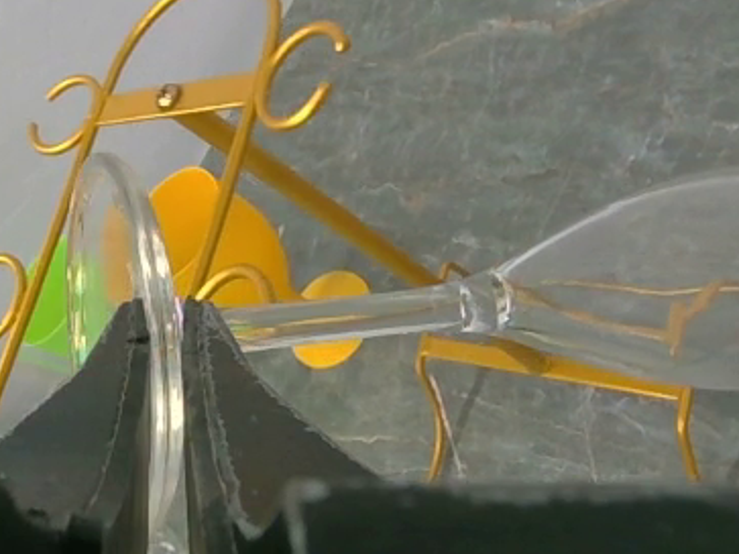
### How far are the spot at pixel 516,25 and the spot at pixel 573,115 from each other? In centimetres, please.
10 cm

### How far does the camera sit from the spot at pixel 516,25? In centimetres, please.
66 cm

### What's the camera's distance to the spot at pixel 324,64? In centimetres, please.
78 cm

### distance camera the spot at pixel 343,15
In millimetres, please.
785 mm

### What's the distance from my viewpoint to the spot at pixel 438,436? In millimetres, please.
566 mm

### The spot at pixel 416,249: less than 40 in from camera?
yep

